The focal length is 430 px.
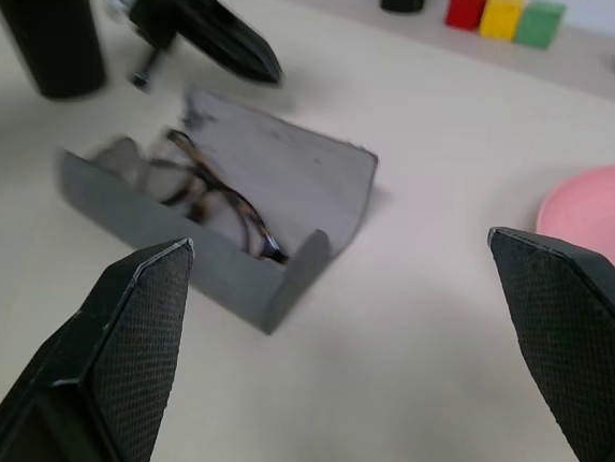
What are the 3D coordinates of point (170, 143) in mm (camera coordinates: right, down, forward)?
(-98, -63, 301)

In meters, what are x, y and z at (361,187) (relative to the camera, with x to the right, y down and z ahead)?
(0.033, -0.027, 0.263)

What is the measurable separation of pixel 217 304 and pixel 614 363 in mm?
184

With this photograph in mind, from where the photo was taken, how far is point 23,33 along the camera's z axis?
31.1 centimetres

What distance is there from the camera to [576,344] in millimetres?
71

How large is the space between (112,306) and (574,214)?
270mm

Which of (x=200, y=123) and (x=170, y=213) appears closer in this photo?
(x=170, y=213)

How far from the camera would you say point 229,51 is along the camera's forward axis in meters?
0.288

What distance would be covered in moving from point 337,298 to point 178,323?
14.3cm

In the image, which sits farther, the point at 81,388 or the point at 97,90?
the point at 97,90

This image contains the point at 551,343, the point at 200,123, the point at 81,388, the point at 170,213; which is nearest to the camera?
the point at 81,388

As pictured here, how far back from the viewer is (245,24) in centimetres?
29.2

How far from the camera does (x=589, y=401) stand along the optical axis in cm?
6.8

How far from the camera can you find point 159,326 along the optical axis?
0.078m

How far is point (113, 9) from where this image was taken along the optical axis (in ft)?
0.844

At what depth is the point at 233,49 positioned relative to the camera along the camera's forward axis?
0.944 ft

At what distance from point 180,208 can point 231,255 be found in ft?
0.231

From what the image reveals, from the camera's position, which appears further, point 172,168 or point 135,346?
point 172,168

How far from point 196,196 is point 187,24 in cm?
11.6

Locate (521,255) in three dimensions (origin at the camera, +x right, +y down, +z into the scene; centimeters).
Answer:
(4.5, 0.5, 8.9)

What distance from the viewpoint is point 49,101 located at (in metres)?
0.371

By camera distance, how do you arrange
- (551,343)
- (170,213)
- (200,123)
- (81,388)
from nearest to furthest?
(81,388)
(551,343)
(170,213)
(200,123)

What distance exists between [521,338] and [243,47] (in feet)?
0.863
